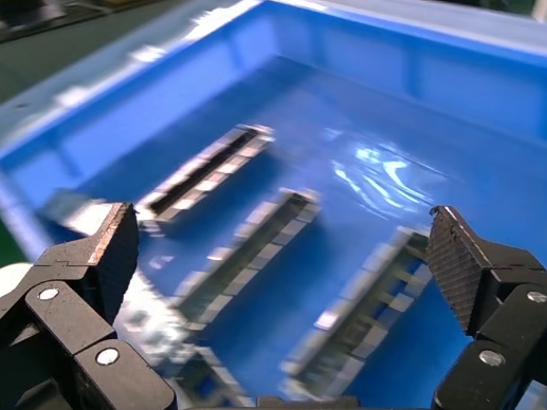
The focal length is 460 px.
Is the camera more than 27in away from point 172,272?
No.
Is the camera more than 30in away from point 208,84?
No.
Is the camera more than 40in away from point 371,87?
No.
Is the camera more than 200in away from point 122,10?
No.
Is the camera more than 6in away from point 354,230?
Yes.
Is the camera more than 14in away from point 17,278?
Yes.
